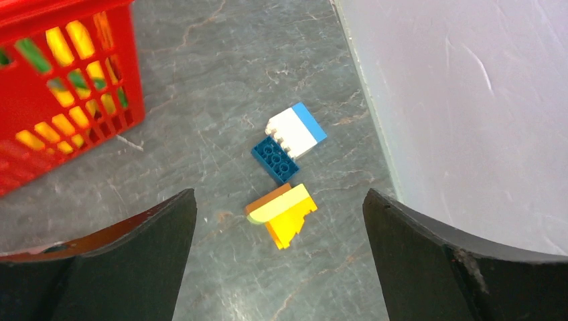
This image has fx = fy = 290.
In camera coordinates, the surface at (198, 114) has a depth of 40.6 centimeters.
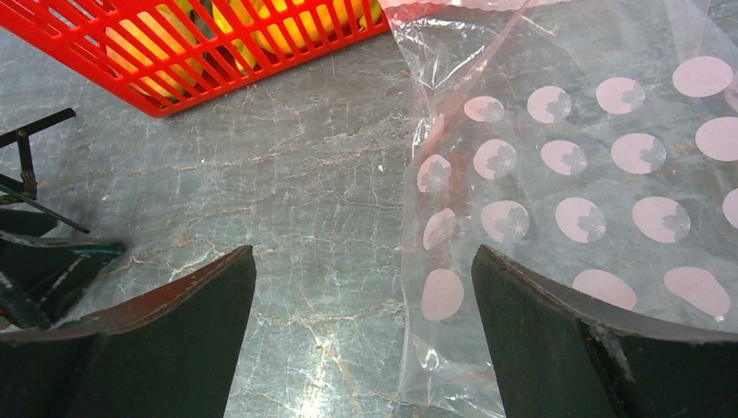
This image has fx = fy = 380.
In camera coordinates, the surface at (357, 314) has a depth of 26.0 centimeters.
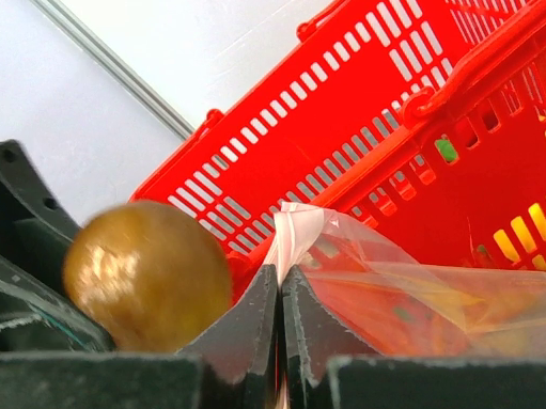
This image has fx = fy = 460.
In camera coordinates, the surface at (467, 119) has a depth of 27.4 centimeters.
